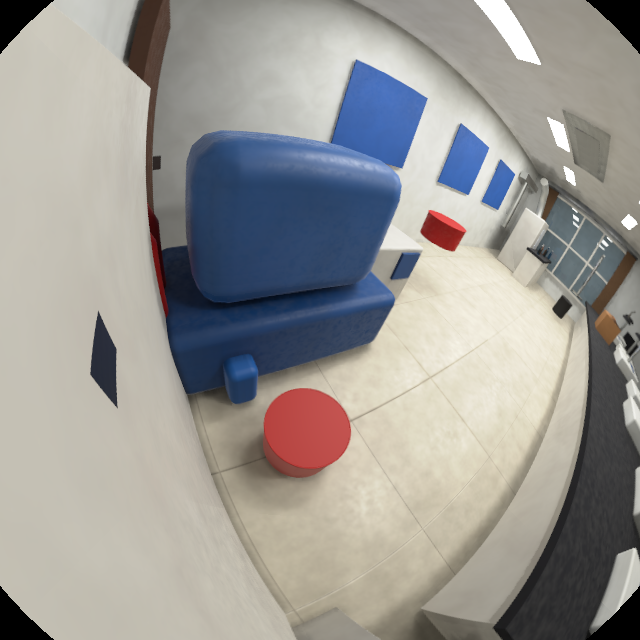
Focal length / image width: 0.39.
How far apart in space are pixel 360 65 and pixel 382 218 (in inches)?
86.02

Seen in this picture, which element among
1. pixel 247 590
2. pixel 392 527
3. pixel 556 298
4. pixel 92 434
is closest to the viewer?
pixel 92 434

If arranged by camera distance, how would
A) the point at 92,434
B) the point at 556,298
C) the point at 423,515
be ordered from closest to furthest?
the point at 92,434 → the point at 423,515 → the point at 556,298

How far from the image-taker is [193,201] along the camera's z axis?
2.763 ft

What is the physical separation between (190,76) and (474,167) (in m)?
4.749

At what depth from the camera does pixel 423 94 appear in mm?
2170

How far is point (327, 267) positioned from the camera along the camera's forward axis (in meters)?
1.331

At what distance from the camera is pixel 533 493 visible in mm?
1005

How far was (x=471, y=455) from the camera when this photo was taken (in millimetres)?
1516

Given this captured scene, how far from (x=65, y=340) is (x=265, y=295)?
45.94 inches

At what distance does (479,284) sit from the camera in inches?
154.45

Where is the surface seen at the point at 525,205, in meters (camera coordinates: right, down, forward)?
(6.751, -3.761, 5.669)

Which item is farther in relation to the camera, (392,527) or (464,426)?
(464,426)

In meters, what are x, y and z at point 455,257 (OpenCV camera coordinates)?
(2.796, -1.290, 4.550)

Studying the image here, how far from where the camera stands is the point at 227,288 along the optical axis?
1110 mm

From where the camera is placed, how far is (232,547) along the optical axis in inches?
22.69

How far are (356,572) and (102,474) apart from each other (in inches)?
58.29

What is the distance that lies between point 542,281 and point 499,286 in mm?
3856

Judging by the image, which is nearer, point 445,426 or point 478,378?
point 445,426

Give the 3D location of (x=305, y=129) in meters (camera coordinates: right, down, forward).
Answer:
(-0.152, -2.002, 2.105)

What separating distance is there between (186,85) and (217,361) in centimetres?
231.3

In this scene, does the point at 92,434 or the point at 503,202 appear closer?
the point at 92,434

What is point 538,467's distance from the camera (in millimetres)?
1260
